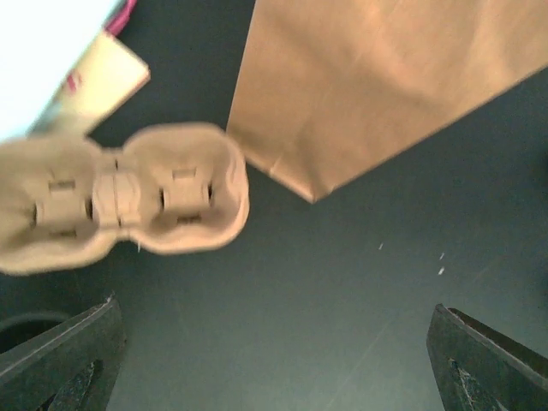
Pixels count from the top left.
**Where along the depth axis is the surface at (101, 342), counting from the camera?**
About 8cm

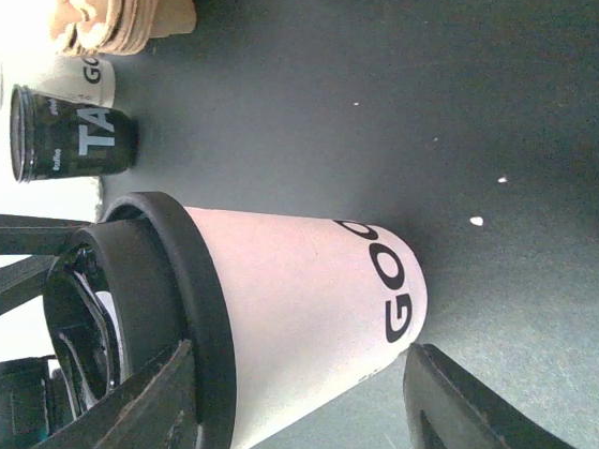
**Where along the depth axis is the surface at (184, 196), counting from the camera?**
About 34cm

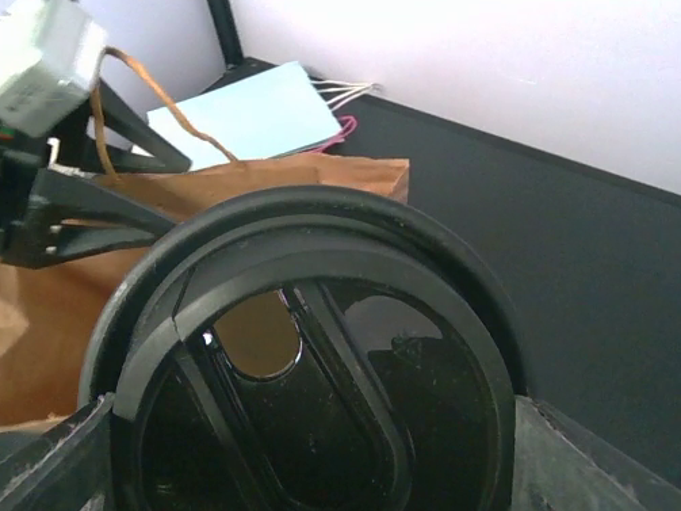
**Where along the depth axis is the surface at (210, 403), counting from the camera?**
About 9cm

